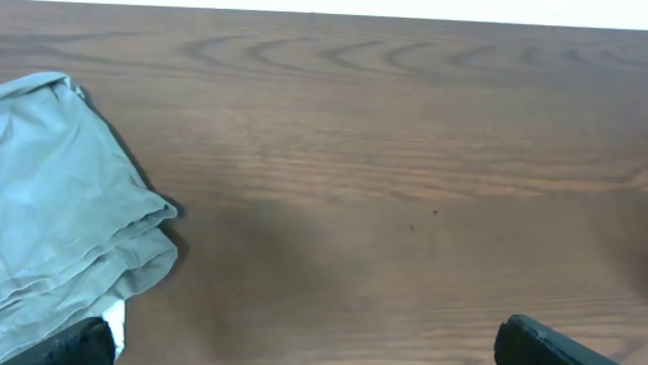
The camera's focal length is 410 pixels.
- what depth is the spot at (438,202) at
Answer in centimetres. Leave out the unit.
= 48.9
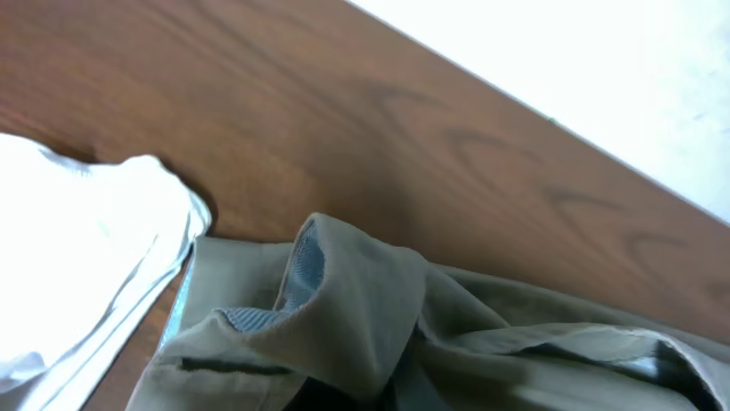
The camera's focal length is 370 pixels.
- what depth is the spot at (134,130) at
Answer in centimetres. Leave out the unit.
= 25.4
